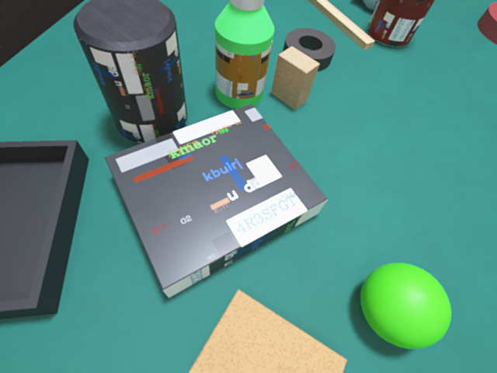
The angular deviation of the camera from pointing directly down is 31 deg.
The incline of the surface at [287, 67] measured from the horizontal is 90 deg.
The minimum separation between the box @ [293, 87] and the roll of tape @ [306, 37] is 39 millimeters.
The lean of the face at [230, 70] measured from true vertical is 0 deg.
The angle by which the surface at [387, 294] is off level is 49 deg.
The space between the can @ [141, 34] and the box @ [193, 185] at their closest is 14 millimeters.
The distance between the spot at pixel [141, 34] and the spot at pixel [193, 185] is 117 millimeters.
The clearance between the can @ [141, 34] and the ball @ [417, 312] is 217 millimeters.
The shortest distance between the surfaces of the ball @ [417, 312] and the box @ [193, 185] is 65 millimeters.
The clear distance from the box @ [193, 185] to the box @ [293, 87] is 56 millimeters.
